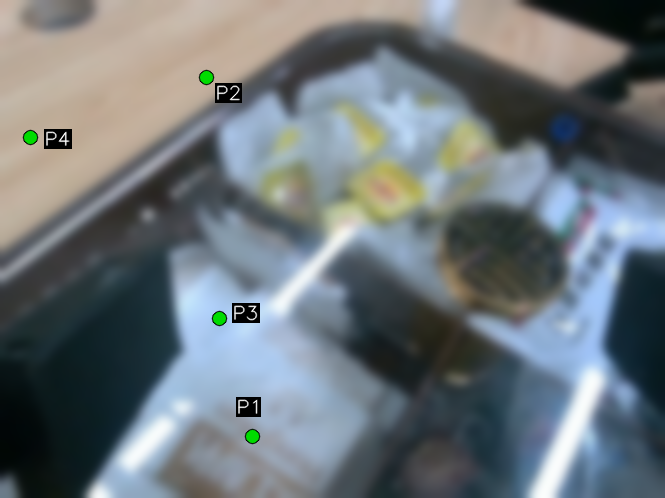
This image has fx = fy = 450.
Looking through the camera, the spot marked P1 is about 13.8 cm away.
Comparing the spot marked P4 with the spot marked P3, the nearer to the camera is the spot marked P3.
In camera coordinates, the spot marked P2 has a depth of 29.3 cm.
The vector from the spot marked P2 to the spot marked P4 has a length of 10.7 cm.
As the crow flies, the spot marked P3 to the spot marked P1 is 4.4 cm.
